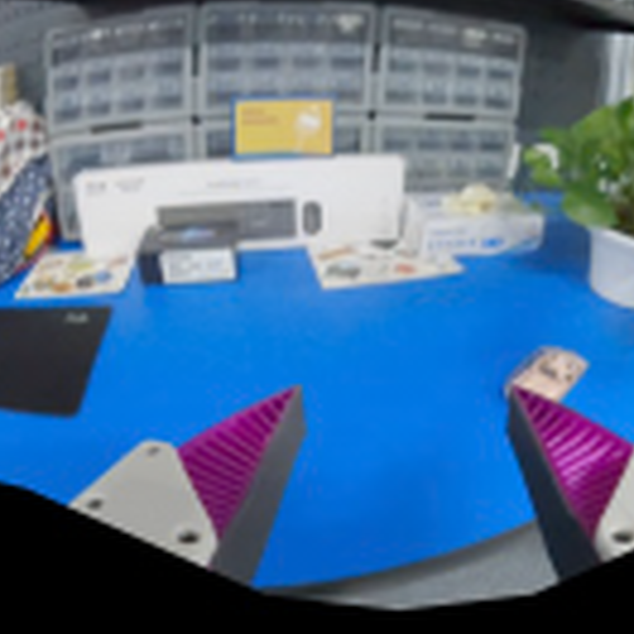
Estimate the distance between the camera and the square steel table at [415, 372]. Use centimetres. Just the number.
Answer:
Can't see any square steel table
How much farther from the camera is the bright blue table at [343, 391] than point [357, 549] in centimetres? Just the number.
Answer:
13.8
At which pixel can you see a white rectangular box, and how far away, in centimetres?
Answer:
[252, 189], 60.9 centimeters
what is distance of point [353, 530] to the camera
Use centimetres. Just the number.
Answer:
27.7
